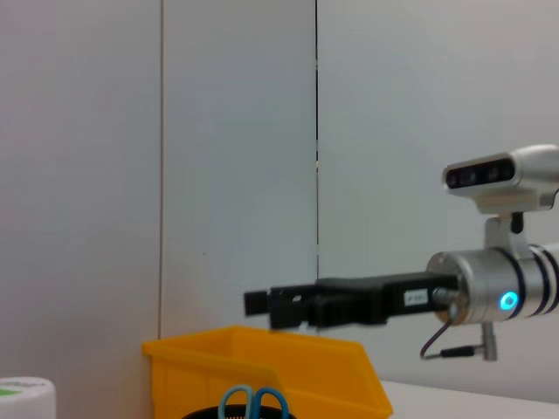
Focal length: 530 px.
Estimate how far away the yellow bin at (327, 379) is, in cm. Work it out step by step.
True size ~ 22.5 cm
Edges: (152, 372), (374, 372)
Size in the image = 374 - 152 = 222 px
Distance = focal length * true size / size in the image = 530 * 22.5 / 222 = 53.7 cm
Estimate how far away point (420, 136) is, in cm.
86.7
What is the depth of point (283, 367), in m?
0.60
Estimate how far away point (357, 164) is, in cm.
91.3
